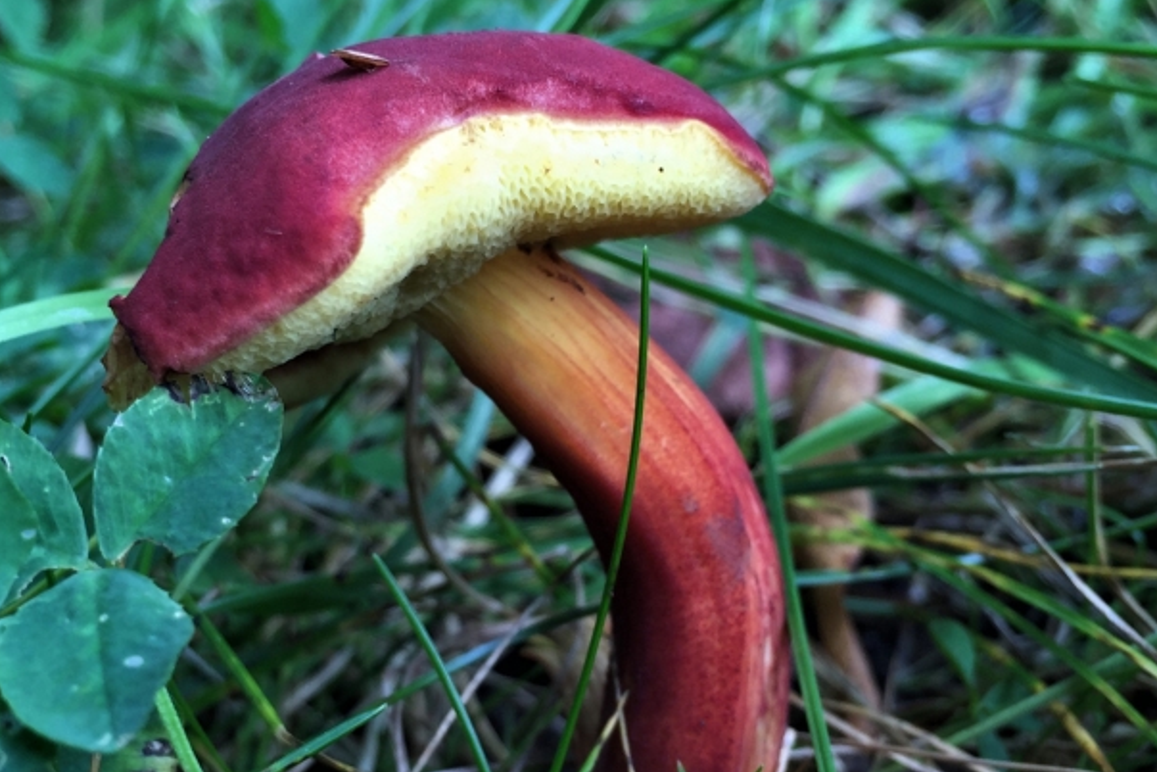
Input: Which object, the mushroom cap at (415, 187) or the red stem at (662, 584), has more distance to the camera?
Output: the red stem
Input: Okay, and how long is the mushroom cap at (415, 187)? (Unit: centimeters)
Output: about 4.8 cm
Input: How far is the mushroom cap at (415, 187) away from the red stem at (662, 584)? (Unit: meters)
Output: about 0.046 m
